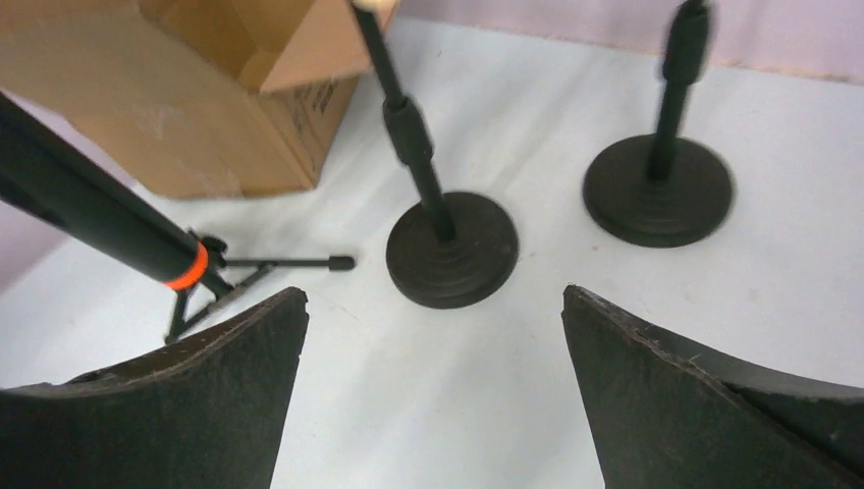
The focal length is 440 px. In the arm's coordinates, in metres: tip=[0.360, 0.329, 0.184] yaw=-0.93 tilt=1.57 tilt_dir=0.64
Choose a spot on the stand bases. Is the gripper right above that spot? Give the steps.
Stand bases: at (451, 248)
Spot straight below the gripper: (503, 436)
Offset right in the image ~ -0.024 m
Offset up in the image ~ 0.139 m
Image right, in the arm's axes = (cos(yaw), sin(yaw)) = (cos(-0.93), sin(-0.93)) = (0.598, -0.802)
Image up, in the arm's axes = (-sin(yaw), cos(yaw)) = (0.802, 0.598)
Move = offset right * image right + offset up * image up = -0.024 * (0.598, -0.802) + 0.139 * (0.802, 0.598) = (0.097, 0.102) m
Target = tip + move = (0.360, 0.329) + (0.097, 0.102) = (0.457, 0.431) m
Length of the move = sqrt(0.097**2 + 0.102**2) = 0.141 m
Lined up (within 0.02 m)? 0.141 >= 0.02, so no
